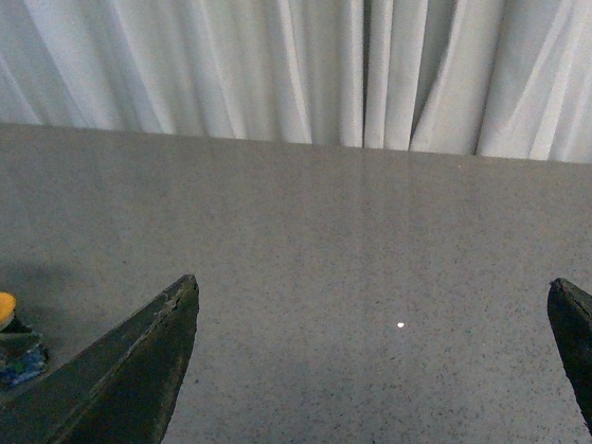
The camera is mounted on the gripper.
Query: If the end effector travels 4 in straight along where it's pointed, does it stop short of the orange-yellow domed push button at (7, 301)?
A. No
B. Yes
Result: B
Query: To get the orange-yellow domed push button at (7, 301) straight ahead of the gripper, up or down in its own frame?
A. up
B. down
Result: B
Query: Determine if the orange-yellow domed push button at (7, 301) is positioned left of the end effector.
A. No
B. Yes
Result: B
